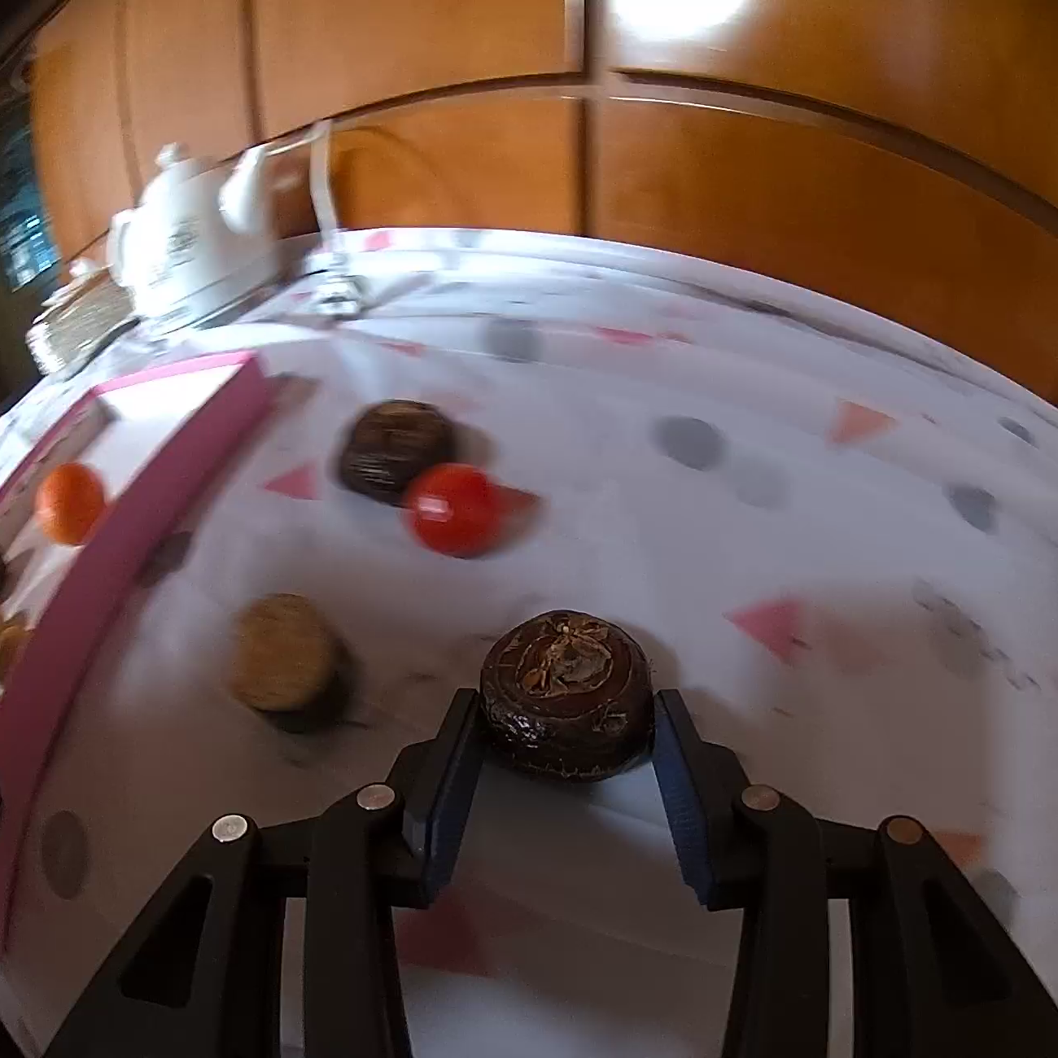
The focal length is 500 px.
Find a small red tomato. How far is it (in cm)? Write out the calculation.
Position in the image: (452, 501)
Edge pixels: (405, 509), (502, 509)
Apparent span = 502 − 405 = 97 px
Real span ≈ 3.0 cm
Distance = focal length × real span ÷ apparent span = 500 × 3.0 ÷ 97 = 15.5 cm
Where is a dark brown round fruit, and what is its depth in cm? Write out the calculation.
Position in the image: (566, 681)
Edge pixels: (482, 695), (651, 695)
Apparent span = 651 − 482 = 169 px
Real span ≈ 3.7 cm
Distance = focal length × real span ÷ apparent span = 500 × 3.7 ÷ 169 = 10.9 cm
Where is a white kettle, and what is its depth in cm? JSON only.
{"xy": [194, 244], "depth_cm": 25.3}
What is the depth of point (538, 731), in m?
0.099
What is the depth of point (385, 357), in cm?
21.8
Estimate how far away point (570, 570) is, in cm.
15.4
